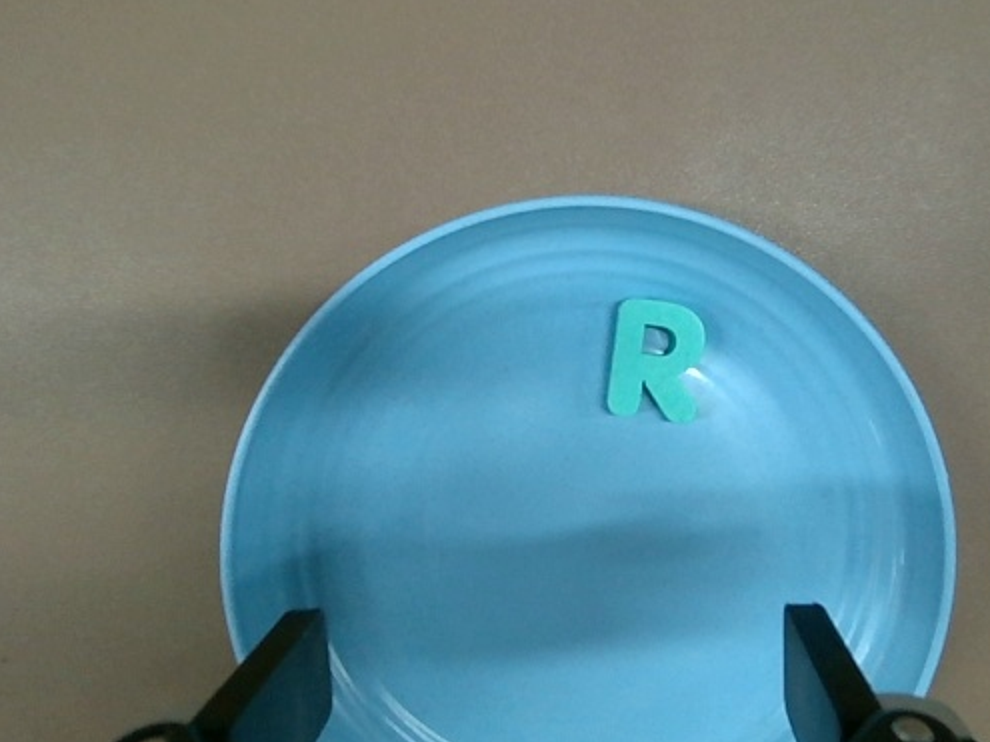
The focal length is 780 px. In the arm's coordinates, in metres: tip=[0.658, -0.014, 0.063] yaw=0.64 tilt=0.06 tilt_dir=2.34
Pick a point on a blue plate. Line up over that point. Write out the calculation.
Blue plate: pixel (553, 567)
Where the gripper would land: (571, 526)
Error right in the image: about -0.006 m
Error up in the image: about -0.011 m
Image right, in the arm's axes = (cos(yaw), sin(yaw)) = (cos(0.64), sin(0.64)) = (0.802, 0.597)
Image up, in the arm's axes = (-sin(yaw), cos(yaw)) = (-0.597, 0.802)
Move = error right * image right + error up * image up = -0.006 * (0.802, 0.597) + (-0.011) * (-0.597, 0.802) = (0.002, -0.012) m
New position = tip + move = (0.658, -0.014) + (0.002, -0.012) = (0.660, -0.026) m
Length of the move = sqrt(0.002^2 + (-0.012)^2) = 0.012 m
Lined up already (within 0.02 m)? 0.012 < 0.02, so yes
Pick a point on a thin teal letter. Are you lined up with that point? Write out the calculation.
Thin teal letter: pixel (637, 371)
Where the gripper would land: (571, 526)
Error right in the image: about 0.019 m
Error up in the image: about 0.047 m
Image right, in the arm's axes = (cos(yaw), sin(yaw)) = (cos(0.64), sin(0.64)) = (0.802, 0.597)
Image up, in the arm's axes = (-sin(yaw), cos(yaw)) = (-0.597, 0.802)
Move = error right * image right + error up * image up = 0.019 * (0.802, 0.597) + 0.047 * (-0.597, 0.802) = (-0.013, 0.049) m
New position = tip + move = (0.658, -0.014) + (-0.013, 0.049) = (0.645, 0.035) m
Length of the move = sqrt((-0.013)^2 + 0.049^2) = 0.051 m
Lined up (within 0.02 m)? 0.051 >= 0.02, so no
